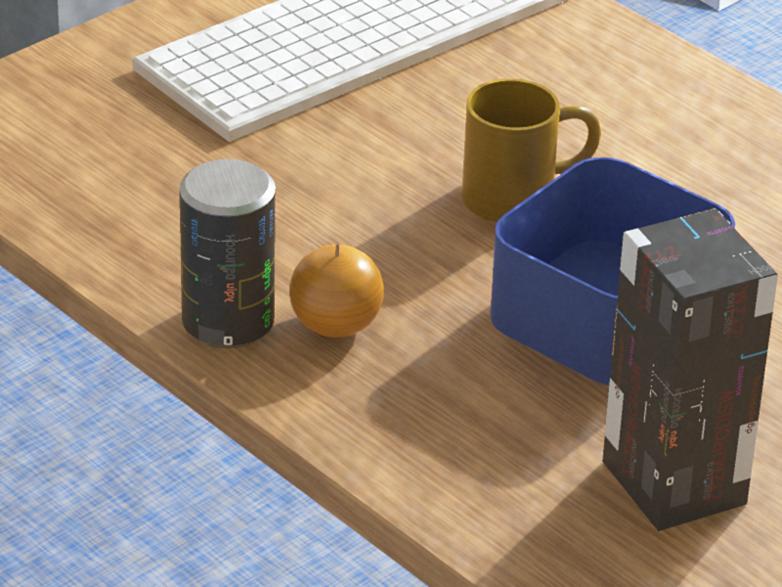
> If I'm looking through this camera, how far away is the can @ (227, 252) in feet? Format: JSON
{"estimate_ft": 6.6}
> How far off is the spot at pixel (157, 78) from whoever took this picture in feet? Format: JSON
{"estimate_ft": 7.6}
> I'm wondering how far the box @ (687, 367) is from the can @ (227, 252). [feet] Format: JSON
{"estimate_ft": 1.2}
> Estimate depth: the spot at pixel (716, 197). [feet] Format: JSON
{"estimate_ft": 7.3}
